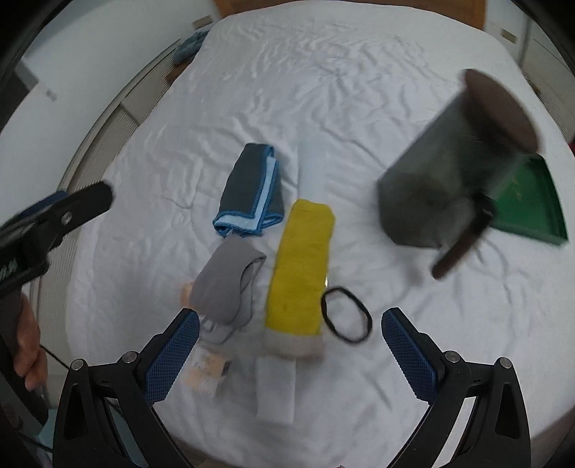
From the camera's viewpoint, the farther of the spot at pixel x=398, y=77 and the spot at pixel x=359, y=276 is the spot at pixel x=398, y=77.
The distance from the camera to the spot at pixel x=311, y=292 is 21.4 cm.
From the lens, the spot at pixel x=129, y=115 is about 89.3 cm away.
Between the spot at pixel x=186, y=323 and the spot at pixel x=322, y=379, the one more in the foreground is the spot at pixel x=186, y=323.
